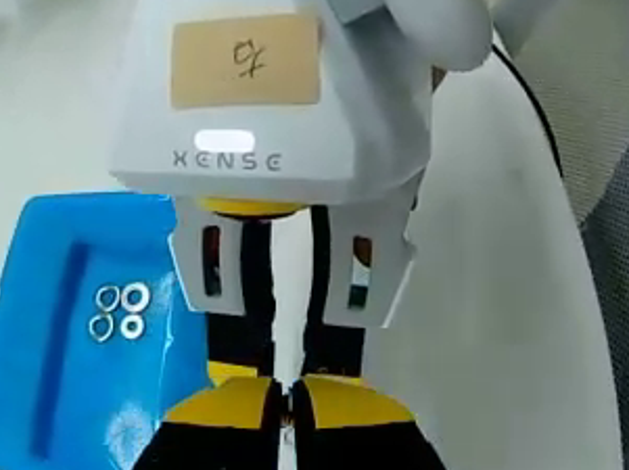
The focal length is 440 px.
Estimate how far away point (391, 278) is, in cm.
14.5
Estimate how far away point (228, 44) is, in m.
0.071
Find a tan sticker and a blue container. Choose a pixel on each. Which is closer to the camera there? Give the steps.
Tan sticker: at (237, 61), depth ≈ 7.0 cm
Blue container: at (70, 408), depth ≈ 21.5 cm
Compare the depths: 7.0 < 21.5
Answer: tan sticker
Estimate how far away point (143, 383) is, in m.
0.223
